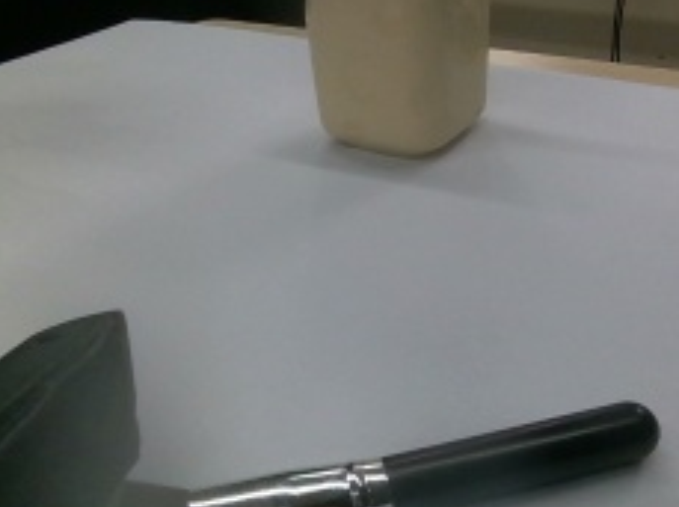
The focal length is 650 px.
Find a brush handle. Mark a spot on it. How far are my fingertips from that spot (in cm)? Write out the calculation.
Where the fingertips would meet: at (438, 327), depth ≈ 11.2 cm
Brush handle: at (487, 466), depth ≈ 17.3 cm
Forward = object depth − fingertip depth = 17.3 − 11.2 = 6.1 cm
Right of the fingertips ≈ 1.8 cm
Down from the fingertips ≈ 4.1 cm
Straight-line distance = √(forward² + right² + down²) = √(6.1² + 1.8² + 4.1²) = 7.6 cm
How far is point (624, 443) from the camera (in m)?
0.178
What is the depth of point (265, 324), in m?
0.251
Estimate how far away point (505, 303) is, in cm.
25.1
